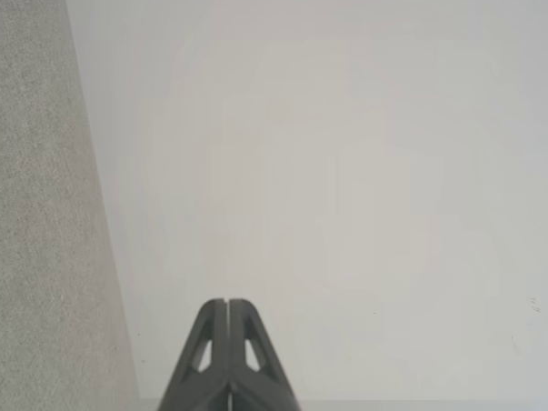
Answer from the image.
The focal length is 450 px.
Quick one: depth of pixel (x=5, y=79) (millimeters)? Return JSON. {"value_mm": 237}
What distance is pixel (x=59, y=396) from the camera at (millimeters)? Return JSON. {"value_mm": 284}
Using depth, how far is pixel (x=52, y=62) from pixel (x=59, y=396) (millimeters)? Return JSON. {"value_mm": 230}
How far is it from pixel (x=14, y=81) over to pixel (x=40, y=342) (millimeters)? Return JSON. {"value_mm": 156}
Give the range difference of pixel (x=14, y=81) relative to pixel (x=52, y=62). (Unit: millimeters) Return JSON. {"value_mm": -55}
